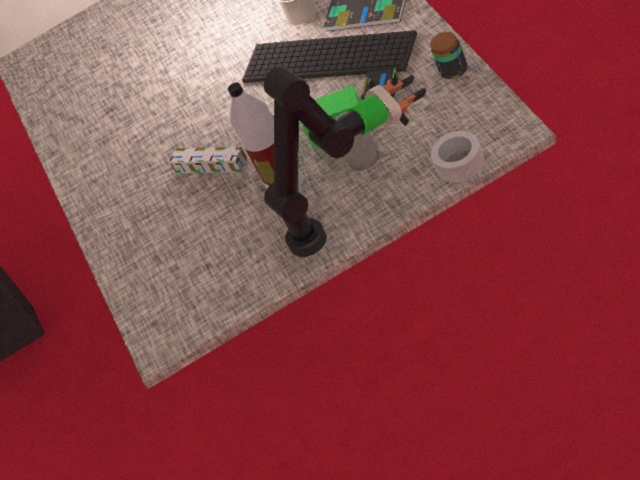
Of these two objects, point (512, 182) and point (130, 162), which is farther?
point (512, 182)

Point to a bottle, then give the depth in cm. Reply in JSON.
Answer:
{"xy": [255, 131], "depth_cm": 310.3}

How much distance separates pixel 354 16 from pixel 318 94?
10.09 inches

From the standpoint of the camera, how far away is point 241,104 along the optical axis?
3074 mm

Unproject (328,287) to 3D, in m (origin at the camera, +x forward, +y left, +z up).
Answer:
(3.901, -0.023, -0.129)

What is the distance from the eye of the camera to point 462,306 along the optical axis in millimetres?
3697

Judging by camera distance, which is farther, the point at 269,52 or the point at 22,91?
the point at 22,91

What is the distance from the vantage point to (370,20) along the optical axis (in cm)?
353.3

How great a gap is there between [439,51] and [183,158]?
0.656m

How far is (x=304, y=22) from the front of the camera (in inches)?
143.31

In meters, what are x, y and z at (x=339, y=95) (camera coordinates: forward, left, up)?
(3.294, -0.045, 0.332)

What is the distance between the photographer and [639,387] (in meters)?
3.357

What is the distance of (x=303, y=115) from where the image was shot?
289.9cm

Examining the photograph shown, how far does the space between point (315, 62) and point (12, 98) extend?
0.902 m

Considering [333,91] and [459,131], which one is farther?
[333,91]

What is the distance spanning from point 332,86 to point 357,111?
0.479 m

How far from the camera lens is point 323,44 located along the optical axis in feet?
11.601

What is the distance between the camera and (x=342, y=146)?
294.8cm
